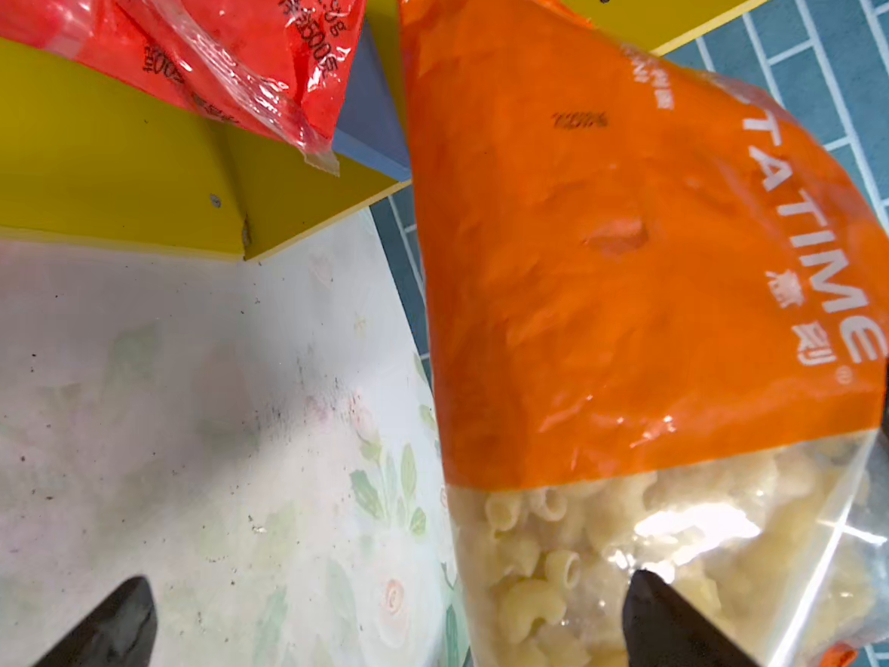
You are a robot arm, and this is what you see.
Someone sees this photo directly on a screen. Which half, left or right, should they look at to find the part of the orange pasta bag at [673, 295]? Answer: right
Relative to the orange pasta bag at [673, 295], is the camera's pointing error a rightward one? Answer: no
